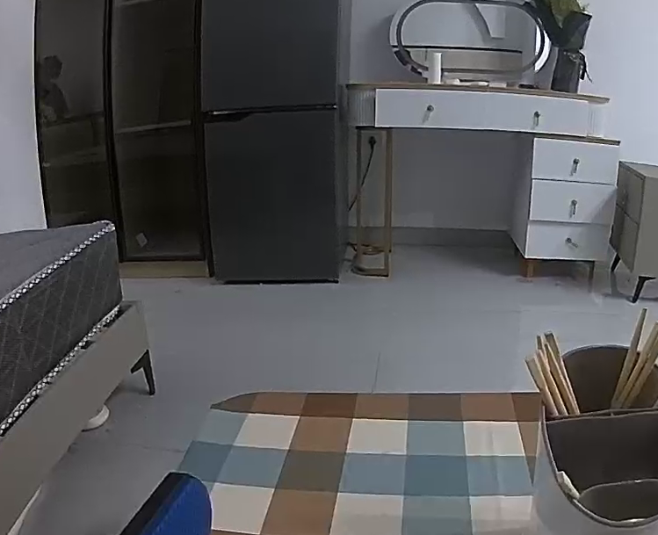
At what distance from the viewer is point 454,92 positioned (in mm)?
1765

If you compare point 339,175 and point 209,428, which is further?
point 339,175

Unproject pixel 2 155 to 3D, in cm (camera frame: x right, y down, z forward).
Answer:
(-150.2, -53.9, 210.6)

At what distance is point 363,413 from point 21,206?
7.146 feet

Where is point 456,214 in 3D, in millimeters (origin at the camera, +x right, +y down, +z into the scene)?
(570, -244, 2412)

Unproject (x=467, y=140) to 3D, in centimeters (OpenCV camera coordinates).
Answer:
(59.2, -56.6, 229.5)

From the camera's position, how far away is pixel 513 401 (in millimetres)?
608

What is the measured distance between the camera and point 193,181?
2.043 m

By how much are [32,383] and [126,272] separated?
1.352m

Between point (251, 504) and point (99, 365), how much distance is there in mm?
722

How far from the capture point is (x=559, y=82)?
2013mm

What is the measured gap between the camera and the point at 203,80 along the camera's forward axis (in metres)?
1.794

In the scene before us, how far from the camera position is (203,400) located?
128.7 centimetres

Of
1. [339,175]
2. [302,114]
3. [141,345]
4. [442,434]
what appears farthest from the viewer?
[339,175]

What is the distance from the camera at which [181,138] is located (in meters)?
1.990

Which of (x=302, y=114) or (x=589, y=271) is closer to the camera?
(x=302, y=114)

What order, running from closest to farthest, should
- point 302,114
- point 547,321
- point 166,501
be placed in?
point 166,501, point 547,321, point 302,114

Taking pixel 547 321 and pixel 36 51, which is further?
pixel 36 51

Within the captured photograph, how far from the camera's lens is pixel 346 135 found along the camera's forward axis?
77.86 inches

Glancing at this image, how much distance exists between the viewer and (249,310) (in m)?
1.805

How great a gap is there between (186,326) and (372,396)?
118.6 cm

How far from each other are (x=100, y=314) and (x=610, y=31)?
2.215m

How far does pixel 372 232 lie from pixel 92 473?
162.5cm
